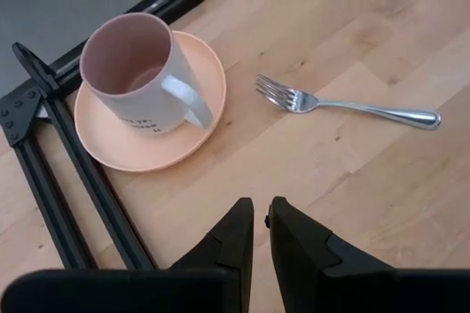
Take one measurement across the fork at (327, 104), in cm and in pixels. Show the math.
Physical size ≈ 18.8 cm
Edge pixels: (256, 89), (436, 127)
Size in pixels = sqrt((436 - 256)^2 + (127 - 89)^2) = 184 px
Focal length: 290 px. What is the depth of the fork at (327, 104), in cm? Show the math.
Depth = focal length * physical size / size in pixels = 290 * 18.8 / 184 = 29.6 cm
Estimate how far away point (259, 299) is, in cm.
26.4
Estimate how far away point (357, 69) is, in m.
0.321
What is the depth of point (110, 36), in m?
0.286
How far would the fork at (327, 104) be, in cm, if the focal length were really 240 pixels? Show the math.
Depth = focal length * physical size / size in pixels = 240 * 18.8 / 184 = 24.5 cm
